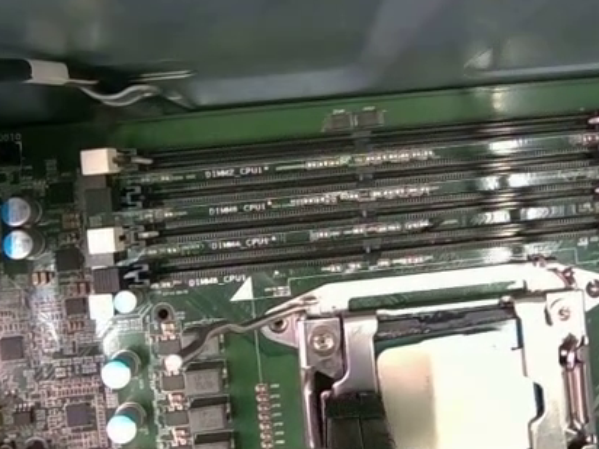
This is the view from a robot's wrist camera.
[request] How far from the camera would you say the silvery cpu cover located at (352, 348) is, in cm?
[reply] ~16.1 cm
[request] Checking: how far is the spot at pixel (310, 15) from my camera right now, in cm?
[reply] ~10.4 cm
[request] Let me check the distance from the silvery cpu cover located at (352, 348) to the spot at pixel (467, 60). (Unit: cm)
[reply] ~8.3 cm
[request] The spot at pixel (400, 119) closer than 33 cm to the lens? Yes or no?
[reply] yes
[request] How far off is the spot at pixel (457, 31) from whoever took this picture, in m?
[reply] ~0.117 m
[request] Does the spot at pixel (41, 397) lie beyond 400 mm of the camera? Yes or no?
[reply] no
